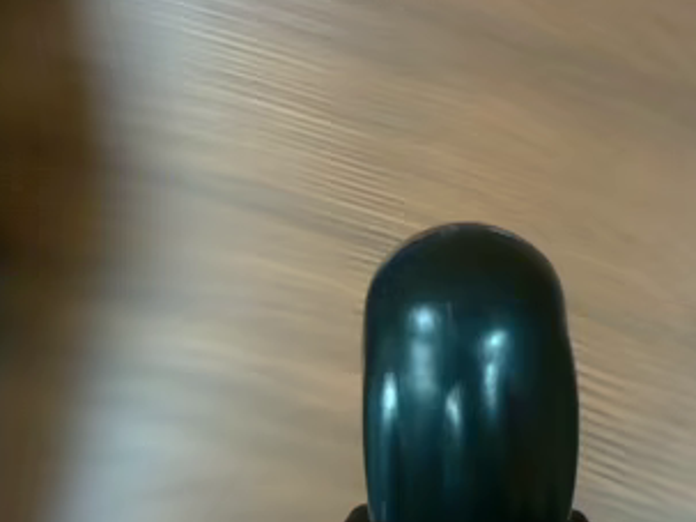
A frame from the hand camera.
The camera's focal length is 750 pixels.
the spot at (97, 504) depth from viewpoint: 10 inches
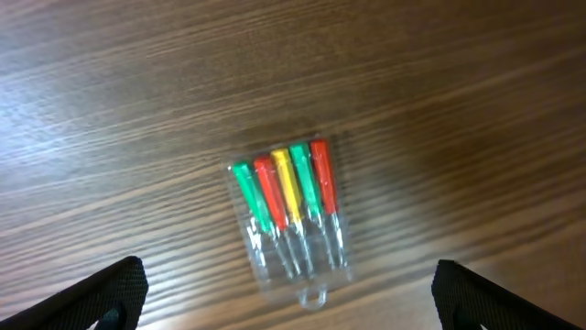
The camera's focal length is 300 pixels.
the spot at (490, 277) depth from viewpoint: 10 inches
